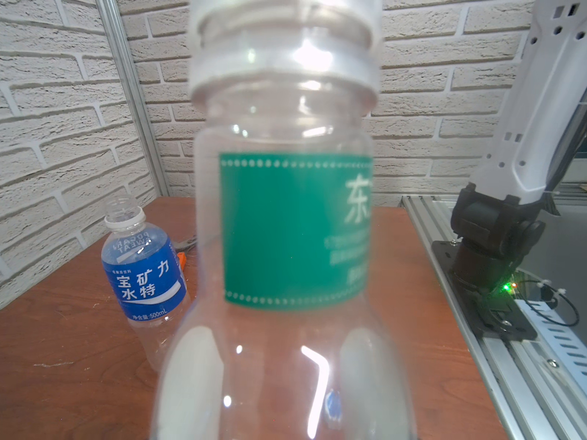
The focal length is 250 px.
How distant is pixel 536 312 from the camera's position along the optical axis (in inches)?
14.04

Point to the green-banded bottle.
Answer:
[294,228]

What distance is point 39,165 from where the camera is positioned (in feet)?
1.53

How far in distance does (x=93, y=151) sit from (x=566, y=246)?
101.3cm

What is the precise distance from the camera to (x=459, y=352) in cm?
31.1

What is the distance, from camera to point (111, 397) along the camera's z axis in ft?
0.89

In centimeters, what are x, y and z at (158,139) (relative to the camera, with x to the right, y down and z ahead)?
(-40.1, -22.1, 71.9)

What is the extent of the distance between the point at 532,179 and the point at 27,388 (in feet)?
2.12

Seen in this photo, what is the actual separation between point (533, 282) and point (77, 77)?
0.95 m

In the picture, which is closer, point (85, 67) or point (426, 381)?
point (426, 381)

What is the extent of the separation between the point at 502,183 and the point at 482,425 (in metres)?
0.25

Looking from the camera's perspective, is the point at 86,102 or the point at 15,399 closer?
the point at 15,399

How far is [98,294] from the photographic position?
0.41 m

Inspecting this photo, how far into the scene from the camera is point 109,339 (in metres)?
0.34

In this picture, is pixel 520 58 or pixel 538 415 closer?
pixel 538 415

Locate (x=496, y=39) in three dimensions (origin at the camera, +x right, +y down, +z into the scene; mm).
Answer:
(389, -325, 504)

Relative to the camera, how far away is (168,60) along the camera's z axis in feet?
2.03

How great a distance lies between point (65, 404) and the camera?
26.5 cm
